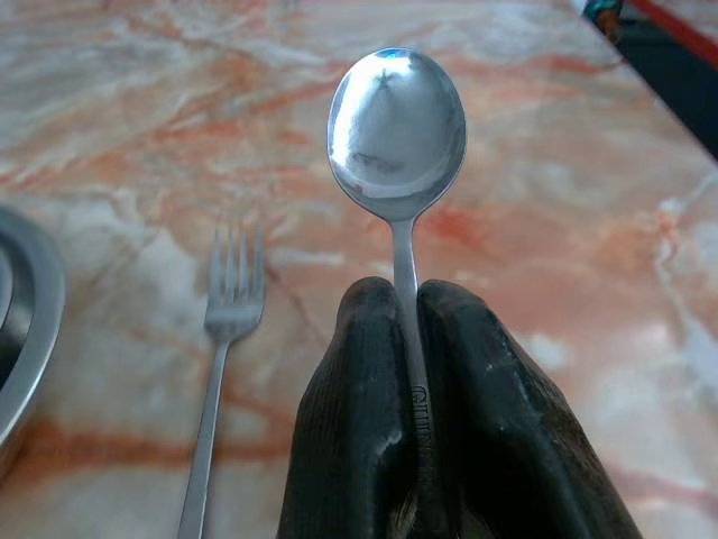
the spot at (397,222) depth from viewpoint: 118 mm
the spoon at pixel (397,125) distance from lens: 130 mm
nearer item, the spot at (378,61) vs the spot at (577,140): the spot at (378,61)
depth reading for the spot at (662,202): 225 mm
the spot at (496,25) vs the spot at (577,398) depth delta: 283 mm
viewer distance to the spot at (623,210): 221 mm
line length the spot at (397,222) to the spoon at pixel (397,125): 32 mm
